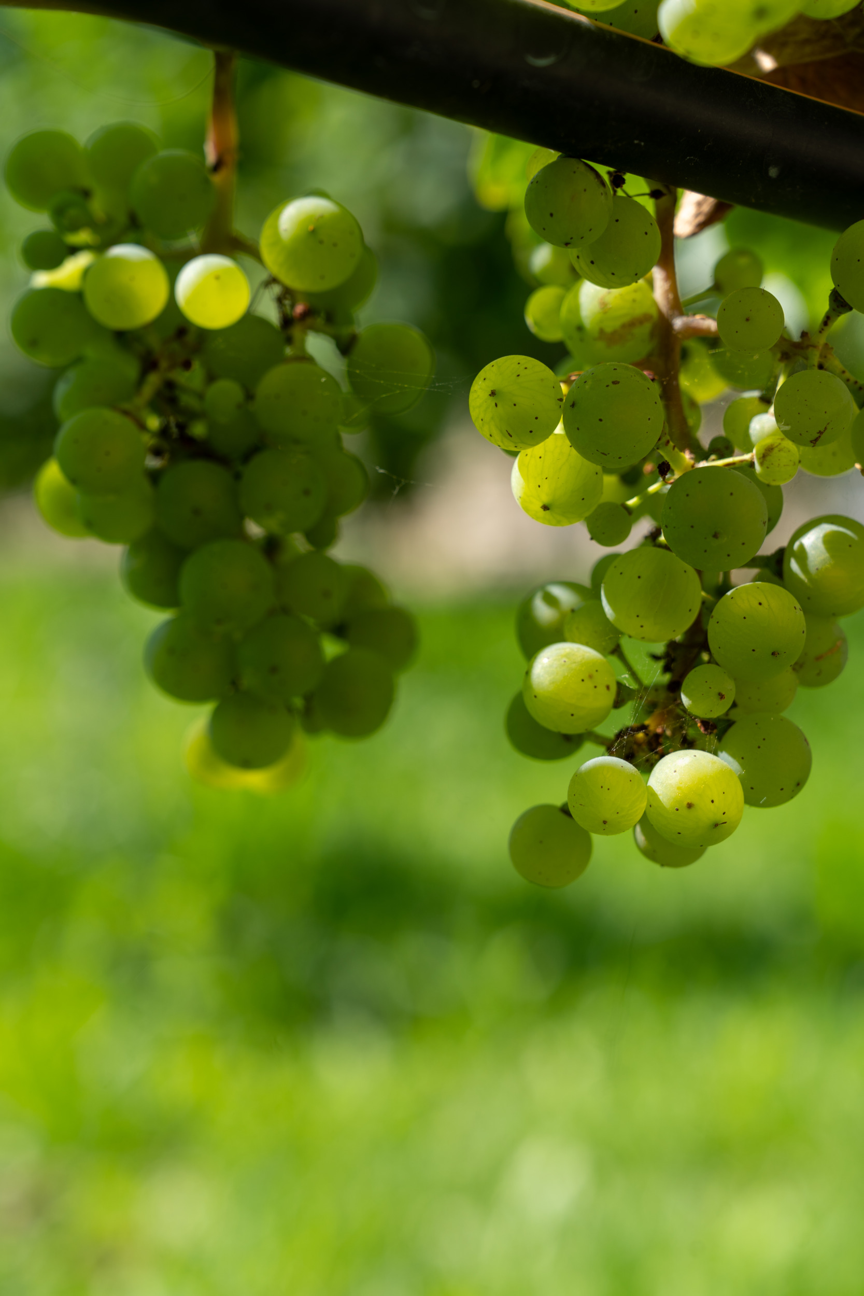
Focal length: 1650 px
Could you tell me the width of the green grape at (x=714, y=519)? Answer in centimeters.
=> around 1.4cm
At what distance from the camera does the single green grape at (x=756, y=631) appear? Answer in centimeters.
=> around 22.4cm
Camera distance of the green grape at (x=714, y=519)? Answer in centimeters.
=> around 22.1cm
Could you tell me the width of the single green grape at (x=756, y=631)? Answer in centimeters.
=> around 1.3cm
